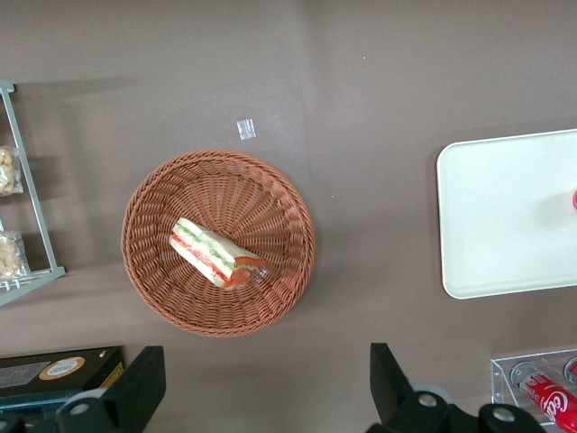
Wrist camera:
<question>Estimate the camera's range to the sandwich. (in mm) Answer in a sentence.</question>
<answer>By my estimate, the sandwich is 486 millimeters from the camera.</answer>
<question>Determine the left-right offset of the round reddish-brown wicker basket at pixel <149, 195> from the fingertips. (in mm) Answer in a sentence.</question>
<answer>The left-right offset of the round reddish-brown wicker basket with respect to the end effector is 201 millimeters to the left.</answer>
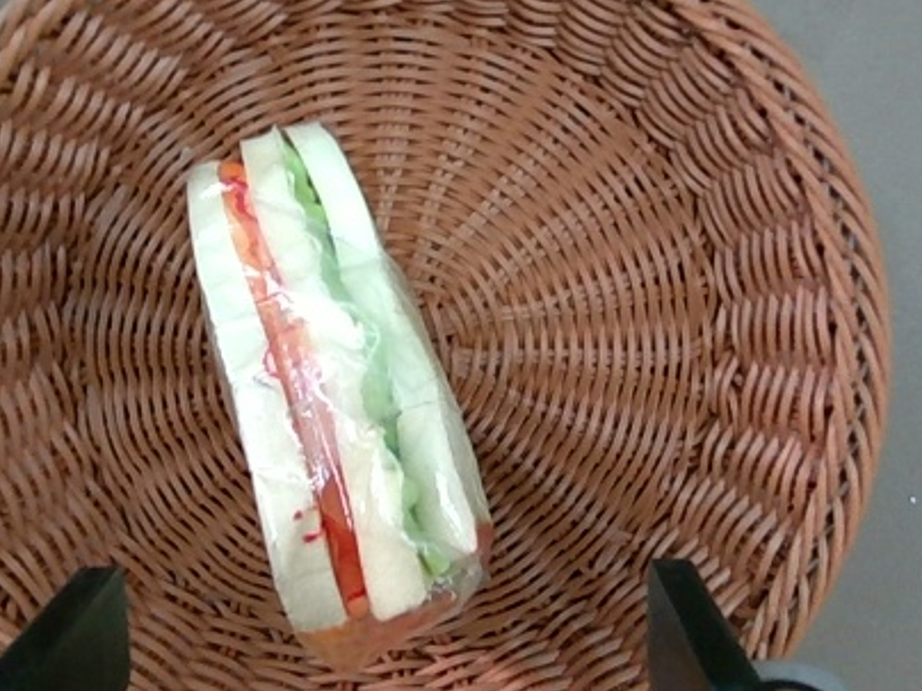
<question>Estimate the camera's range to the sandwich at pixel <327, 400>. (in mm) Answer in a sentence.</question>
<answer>By my estimate, the sandwich at pixel <327, 400> is 214 millimeters from the camera.</answer>
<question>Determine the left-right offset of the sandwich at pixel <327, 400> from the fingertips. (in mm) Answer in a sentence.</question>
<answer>The left-right offset of the sandwich at pixel <327, 400> with respect to the end effector is 16 millimeters to the left.</answer>
